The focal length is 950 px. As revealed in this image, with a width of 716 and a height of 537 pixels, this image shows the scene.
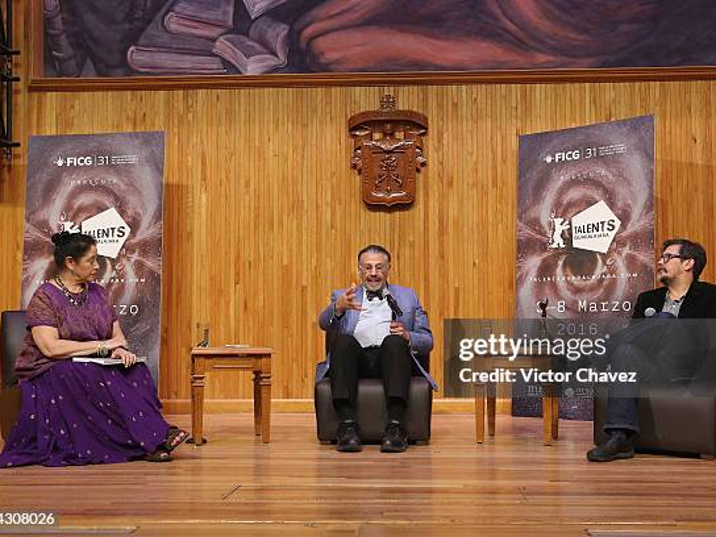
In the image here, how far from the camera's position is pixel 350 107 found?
661 centimetres

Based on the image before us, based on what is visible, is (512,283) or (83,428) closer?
(83,428)

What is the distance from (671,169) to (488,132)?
4.08 ft

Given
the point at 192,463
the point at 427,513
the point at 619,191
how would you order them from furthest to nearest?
1. the point at 619,191
2. the point at 192,463
3. the point at 427,513

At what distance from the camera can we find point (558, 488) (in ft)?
11.0

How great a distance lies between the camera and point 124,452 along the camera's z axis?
4198 millimetres

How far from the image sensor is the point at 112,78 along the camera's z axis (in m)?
6.66

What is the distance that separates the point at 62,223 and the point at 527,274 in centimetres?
305

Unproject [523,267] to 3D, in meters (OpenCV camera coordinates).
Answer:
(1.07, 0.00, 6.13)

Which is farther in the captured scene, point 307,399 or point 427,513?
point 307,399

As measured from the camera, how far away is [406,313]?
500cm

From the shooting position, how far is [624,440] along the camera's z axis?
420 centimetres

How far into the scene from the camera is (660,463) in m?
4.04

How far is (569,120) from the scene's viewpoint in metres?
6.45

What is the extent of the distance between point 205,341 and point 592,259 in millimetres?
2463

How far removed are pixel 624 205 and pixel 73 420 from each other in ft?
11.3

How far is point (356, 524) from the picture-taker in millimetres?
2723

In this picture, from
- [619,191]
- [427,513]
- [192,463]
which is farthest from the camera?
[619,191]

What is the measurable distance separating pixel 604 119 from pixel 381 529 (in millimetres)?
4434

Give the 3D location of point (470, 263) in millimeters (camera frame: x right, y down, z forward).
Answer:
(769, -32, 6490)

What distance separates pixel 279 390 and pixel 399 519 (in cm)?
380

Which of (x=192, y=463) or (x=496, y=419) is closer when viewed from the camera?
(x=192, y=463)

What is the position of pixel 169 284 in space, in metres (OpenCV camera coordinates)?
(-1.31, 0.11, 6.61)
